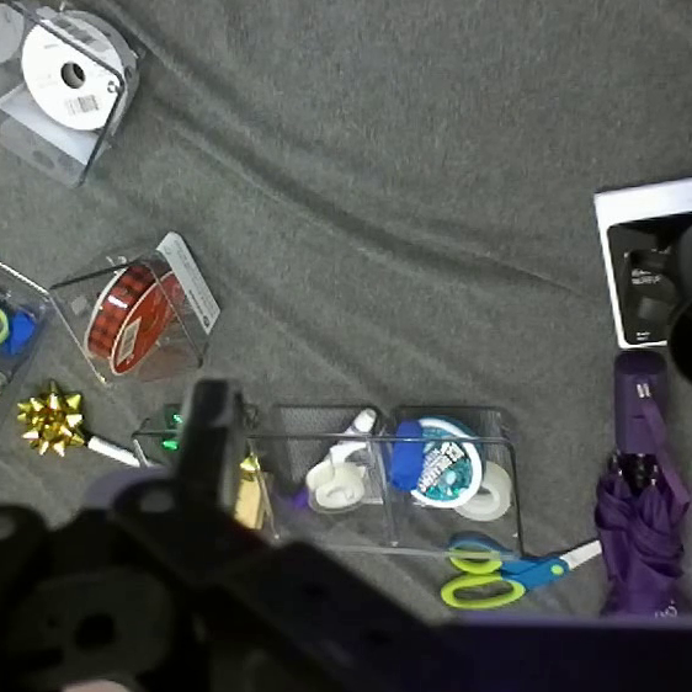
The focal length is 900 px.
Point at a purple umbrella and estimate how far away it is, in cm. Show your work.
Location: (643, 495)
Endpoints: (598, 482), (683, 485)
Size in pixels = √((683 − 598)² + (485 − 482)²) = 85 px
Physical size ≈ 6.6 cm
Distance from the camera = focal length × physical size ÷ size in pixels = 900 × 6.6 ÷ 85 = 69.9 cm
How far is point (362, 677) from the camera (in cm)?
7.9
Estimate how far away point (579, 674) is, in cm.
8.8
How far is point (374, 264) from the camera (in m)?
0.715
